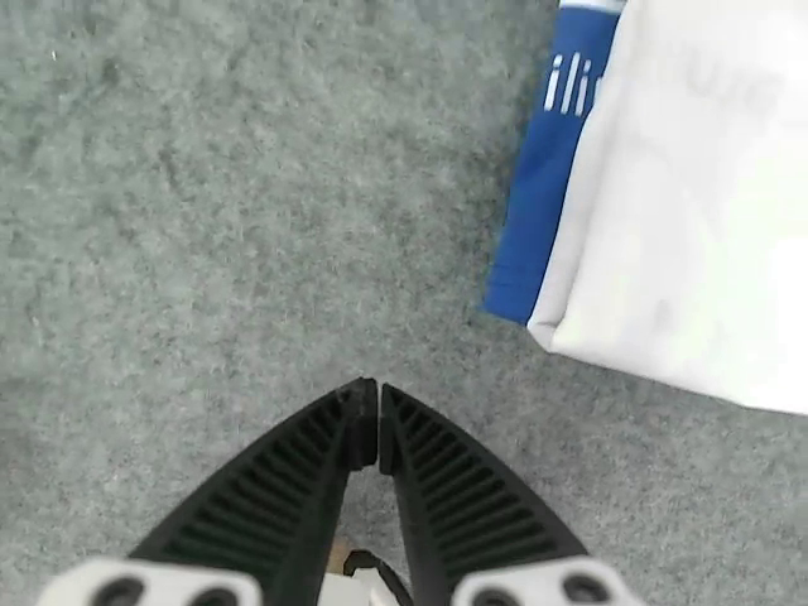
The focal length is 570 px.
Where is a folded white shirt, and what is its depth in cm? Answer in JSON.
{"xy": [696, 202], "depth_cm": 18.8}
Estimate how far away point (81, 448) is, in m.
0.244
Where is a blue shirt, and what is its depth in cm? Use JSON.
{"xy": [549, 176], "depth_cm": 20.0}
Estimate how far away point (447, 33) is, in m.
0.217
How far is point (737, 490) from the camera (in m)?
0.263
